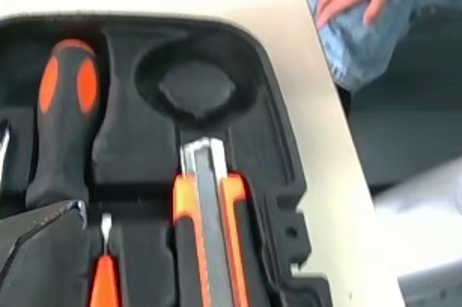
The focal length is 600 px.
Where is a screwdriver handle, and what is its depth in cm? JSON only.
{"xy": [69, 103], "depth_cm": 25.5}
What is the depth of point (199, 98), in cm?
27.8
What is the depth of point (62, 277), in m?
0.092
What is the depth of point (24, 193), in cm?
24.0
